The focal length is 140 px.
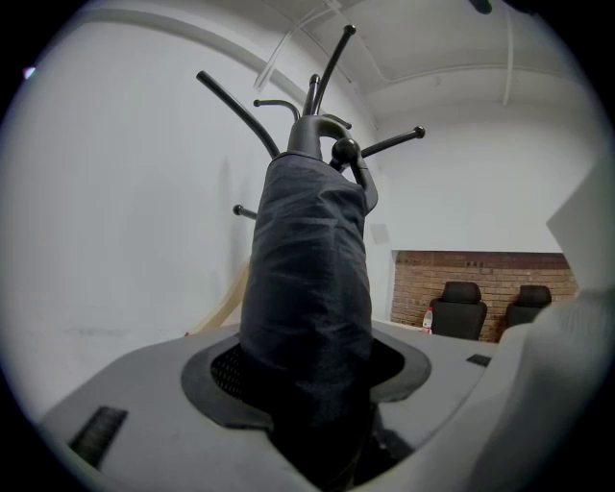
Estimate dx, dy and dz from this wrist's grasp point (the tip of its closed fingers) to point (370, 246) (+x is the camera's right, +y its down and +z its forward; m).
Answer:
(0.592, -0.045, 1.222)

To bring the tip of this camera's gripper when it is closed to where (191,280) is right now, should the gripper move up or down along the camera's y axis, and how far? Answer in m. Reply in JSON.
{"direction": "down", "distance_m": 0.045}

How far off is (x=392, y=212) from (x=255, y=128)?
1.558 metres

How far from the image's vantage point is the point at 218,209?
0.401 m

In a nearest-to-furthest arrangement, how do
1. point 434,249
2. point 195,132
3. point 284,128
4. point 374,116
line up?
point 195,132, point 284,128, point 434,249, point 374,116

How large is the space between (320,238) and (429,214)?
1.619 m

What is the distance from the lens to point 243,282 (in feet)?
0.649

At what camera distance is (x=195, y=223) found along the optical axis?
13.93 inches

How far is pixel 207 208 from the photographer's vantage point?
0.376m

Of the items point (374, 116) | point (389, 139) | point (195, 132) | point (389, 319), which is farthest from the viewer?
point (374, 116)

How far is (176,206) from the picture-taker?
1.025 feet

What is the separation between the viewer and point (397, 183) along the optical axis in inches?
53.87

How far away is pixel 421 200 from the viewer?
1202 mm

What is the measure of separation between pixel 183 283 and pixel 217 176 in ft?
1.117

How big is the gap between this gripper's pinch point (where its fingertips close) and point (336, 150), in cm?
13.6

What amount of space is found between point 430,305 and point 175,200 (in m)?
1.716

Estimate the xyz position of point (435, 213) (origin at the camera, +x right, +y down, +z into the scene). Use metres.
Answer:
(1.222, -0.305, 1.109)

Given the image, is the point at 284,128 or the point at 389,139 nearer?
the point at 389,139

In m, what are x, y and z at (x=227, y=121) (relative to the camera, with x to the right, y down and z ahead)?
(-0.294, -0.453, 0.391)

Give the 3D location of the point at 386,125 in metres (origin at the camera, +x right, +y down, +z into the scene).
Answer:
(1.056, -1.618, 1.472)

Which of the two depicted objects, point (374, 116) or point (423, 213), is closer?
point (423, 213)

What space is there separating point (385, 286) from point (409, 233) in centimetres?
57.6

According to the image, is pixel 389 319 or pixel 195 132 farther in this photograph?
pixel 389 319

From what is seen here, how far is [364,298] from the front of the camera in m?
0.070

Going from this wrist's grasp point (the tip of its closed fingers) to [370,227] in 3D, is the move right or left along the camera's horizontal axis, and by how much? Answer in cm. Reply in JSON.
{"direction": "right", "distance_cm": 60.3}

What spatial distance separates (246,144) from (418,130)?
21.07 inches

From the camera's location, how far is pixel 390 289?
4.407 feet
